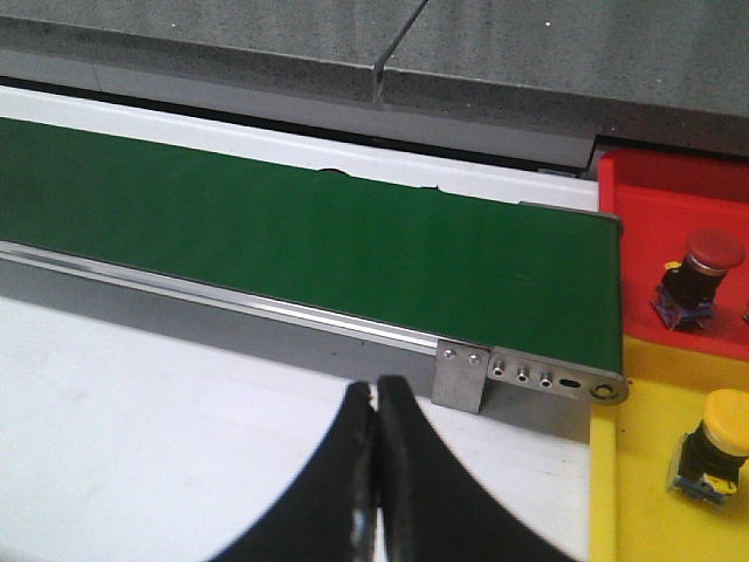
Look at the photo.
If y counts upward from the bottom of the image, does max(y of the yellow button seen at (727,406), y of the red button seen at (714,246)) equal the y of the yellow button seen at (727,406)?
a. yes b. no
b
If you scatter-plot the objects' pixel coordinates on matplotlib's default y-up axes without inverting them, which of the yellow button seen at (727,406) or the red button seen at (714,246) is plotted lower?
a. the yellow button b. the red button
b
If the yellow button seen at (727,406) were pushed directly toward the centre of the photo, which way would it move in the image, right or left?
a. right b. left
b
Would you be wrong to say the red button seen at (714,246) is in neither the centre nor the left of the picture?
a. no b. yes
a
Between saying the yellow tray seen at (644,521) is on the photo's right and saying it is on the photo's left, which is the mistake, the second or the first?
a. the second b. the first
a
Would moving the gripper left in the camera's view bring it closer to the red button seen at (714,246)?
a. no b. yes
a
